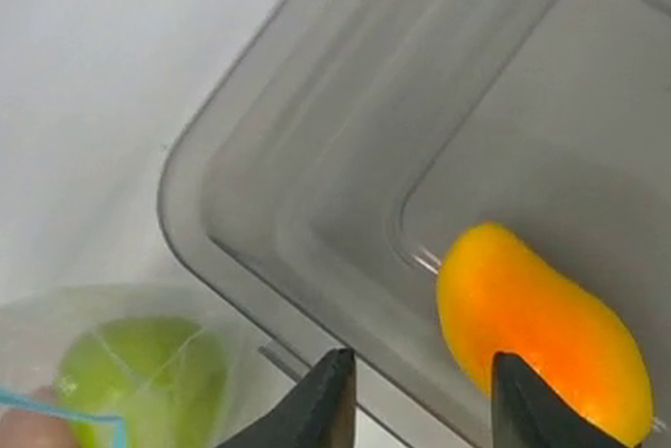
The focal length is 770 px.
Would you be wrong to say the orange-yellow mango is in neither the centre nor the right of the picture?
A) yes B) no
A) yes
To grab the orange-yellow mango, should the gripper head right or left in the camera's view?
A) left B) right
B) right
